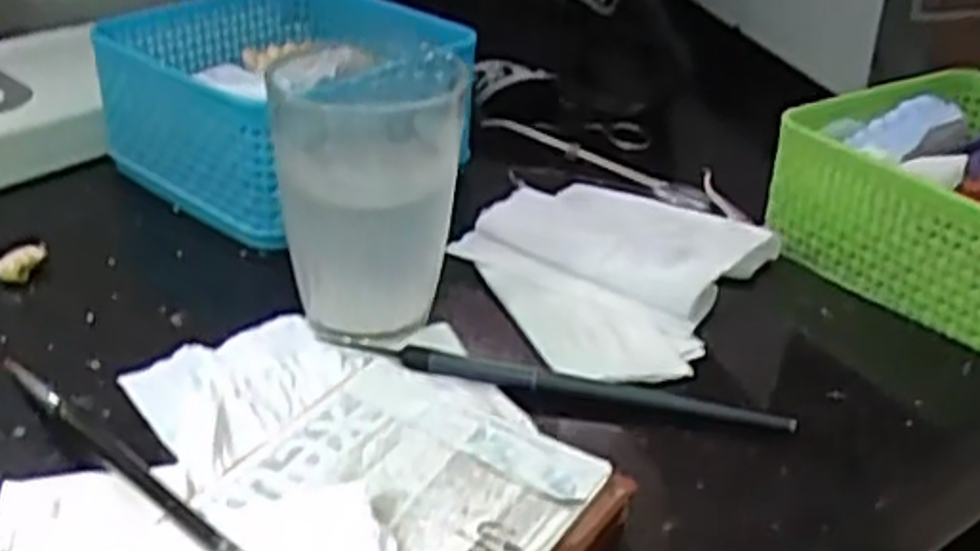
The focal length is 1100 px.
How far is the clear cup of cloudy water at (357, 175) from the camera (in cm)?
39.1
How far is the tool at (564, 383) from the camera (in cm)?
37.3
